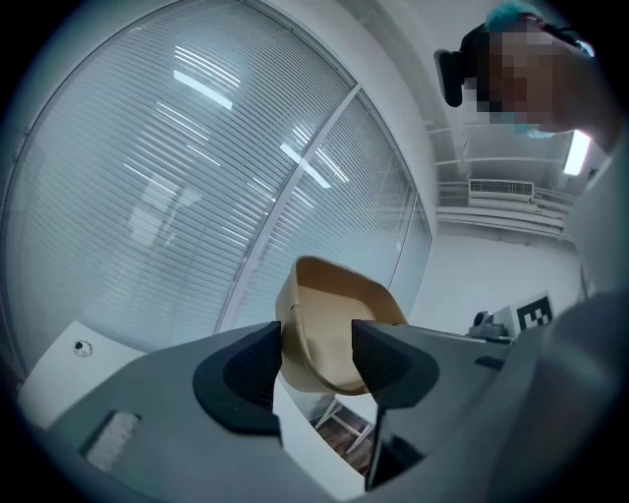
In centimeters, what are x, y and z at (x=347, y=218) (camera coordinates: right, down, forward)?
(15.6, -15.8, 71.3)

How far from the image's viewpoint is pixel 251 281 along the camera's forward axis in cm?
47.9

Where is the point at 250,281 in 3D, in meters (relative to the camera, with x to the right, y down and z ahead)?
(-0.224, 0.106, 0.476)

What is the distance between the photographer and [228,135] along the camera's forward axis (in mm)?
347

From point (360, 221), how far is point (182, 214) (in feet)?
2.501

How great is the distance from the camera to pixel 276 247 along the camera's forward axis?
51.7cm

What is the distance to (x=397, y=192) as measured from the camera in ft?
3.323

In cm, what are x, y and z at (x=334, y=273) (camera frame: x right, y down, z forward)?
(1.9, 2.3, 14.4)

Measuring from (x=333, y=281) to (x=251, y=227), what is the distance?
395 millimetres

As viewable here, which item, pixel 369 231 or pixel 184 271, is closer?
pixel 184 271

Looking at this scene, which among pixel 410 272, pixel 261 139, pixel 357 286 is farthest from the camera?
pixel 410 272

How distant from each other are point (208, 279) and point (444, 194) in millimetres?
2934

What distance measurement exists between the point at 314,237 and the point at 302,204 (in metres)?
0.141

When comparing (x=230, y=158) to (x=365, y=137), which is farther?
(x=365, y=137)

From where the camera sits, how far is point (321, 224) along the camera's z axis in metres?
0.623

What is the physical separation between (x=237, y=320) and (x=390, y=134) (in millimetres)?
1438

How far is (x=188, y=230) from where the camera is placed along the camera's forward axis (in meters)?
0.343

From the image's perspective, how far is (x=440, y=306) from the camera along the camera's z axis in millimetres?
1515

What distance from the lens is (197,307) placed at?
0.379 metres

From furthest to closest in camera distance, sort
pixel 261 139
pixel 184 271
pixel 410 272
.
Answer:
1. pixel 410 272
2. pixel 261 139
3. pixel 184 271

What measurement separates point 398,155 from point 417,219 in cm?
68.6

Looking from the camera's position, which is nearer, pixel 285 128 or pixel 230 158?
pixel 230 158

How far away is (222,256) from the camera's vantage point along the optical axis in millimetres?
414
